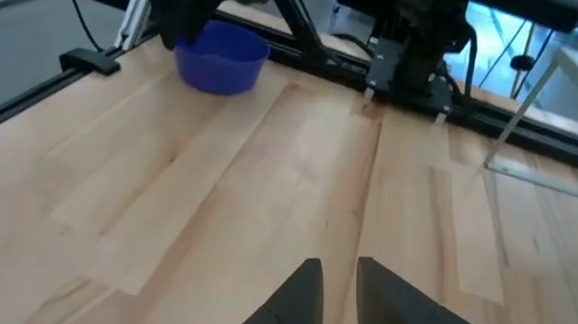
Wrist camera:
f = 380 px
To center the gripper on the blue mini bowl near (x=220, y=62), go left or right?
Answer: Left
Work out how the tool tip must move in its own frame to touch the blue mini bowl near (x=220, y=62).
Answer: 108 mm to the left, 62 mm up, 360 mm forward
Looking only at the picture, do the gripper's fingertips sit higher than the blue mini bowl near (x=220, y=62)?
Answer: No
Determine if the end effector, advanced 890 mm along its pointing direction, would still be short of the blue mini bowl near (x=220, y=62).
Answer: No
